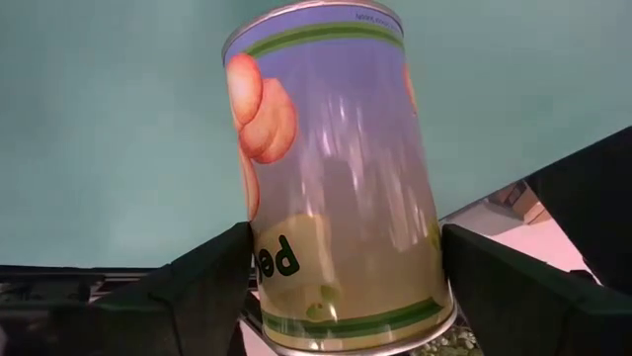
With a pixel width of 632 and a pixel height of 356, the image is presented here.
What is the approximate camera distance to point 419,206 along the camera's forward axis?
9.2cm

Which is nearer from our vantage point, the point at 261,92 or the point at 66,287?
the point at 261,92

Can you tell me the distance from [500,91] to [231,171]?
18.1cm

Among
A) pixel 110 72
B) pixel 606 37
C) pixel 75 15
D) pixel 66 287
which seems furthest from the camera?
pixel 66 287

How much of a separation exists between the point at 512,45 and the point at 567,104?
106 mm

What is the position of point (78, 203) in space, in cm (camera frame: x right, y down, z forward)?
(-15.2, 1.4, 19.9)

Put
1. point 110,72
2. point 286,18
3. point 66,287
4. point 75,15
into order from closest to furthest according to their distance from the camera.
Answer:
point 286,18, point 75,15, point 110,72, point 66,287

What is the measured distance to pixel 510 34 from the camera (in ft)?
0.537

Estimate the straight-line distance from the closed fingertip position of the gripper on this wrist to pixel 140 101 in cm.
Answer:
11.4

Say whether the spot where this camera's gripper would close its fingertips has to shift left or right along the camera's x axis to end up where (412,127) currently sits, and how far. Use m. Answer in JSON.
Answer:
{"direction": "right", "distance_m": 0.018}

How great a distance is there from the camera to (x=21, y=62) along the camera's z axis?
0.119 m

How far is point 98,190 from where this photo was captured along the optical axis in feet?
0.635

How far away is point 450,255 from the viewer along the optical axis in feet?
0.321

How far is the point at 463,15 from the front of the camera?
14.7 centimetres

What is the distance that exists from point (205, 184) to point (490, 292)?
182 mm

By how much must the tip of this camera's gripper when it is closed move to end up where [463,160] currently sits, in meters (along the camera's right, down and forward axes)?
(0.117, -0.037, 0.170)

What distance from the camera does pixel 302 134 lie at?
0.285ft

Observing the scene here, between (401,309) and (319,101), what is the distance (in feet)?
0.194

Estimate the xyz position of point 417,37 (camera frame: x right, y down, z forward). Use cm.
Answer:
(4.7, -6.9, 15.2)

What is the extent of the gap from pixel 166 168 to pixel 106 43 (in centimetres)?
8.5

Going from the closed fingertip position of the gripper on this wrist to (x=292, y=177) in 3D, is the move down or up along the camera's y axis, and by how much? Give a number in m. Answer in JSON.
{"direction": "up", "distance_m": 0.020}

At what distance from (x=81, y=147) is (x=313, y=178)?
14.2 cm

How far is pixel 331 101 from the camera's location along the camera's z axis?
0.086 m

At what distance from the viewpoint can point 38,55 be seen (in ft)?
0.387

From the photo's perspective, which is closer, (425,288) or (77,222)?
(425,288)

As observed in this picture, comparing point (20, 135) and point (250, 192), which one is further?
point (20, 135)

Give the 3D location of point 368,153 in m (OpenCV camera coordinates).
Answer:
(0.013, -0.007, 0.086)
